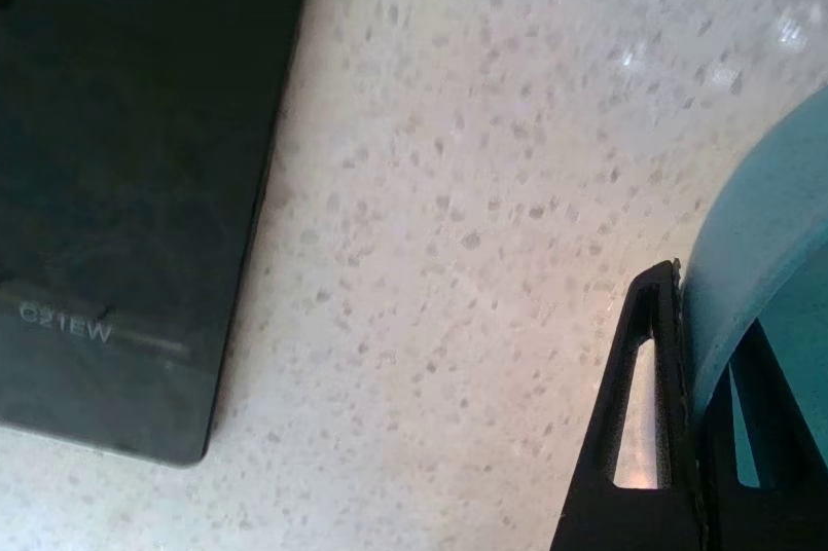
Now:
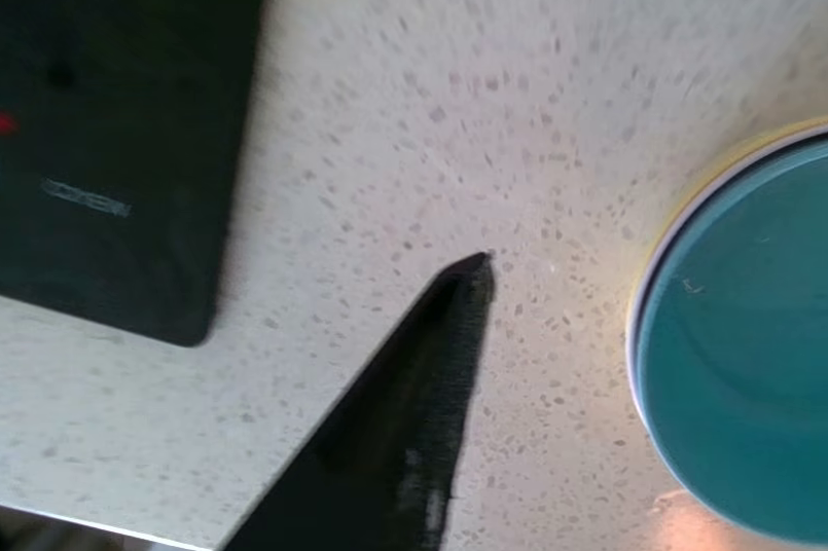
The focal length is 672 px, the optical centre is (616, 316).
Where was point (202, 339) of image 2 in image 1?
[196, 457]
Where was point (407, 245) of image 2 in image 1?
[430, 367]
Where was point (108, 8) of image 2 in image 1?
[88, 123]
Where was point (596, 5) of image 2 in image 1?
[661, 135]
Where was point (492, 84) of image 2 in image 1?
[536, 212]
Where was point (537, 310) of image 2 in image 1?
[567, 430]
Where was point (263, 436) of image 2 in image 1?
[262, 541]
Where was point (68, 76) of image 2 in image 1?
[40, 194]
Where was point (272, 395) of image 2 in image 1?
[273, 504]
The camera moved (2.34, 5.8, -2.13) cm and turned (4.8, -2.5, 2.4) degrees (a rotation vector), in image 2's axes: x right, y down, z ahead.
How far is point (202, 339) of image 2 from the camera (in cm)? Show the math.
In image 1: (196, 457)
Lens distortion: small
With the camera's turn undone = (196, 457) rotated by (-4.8, 2.5, -2.4) degrees = (234, 529)
Disparity in y = 529 - 339 = 190 px
Pixels from centre = 529 - 316 = 213 px
Depth = (focal length × move down - pixels from centre × move ahead) / disparity = (672 × 5.8 - 213 × (-2.13)) / 190 = (3897.6 - (-453.69)) / 190 = 4351.29 / 190 = 22.9 cm
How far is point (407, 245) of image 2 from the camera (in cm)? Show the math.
In image 1: (430, 367)
Lens distortion: small
With the camera's turn undone = (430, 367) rotated by (-4.8, 2.5, -2.4) degrees = (463, 430)
Disparity in y = 430 - 245 = 185 px
Pixels from centre = 430 - 316 = 114 px
Depth = (focal length × move down - pixels from centre × move ahead) / disparity = (672 × 5.8 - 114 × (-2.13)) / 185 = (3897.6 - (-242.82)) / 185 = 4140.42 / 185 = 22.4 cm
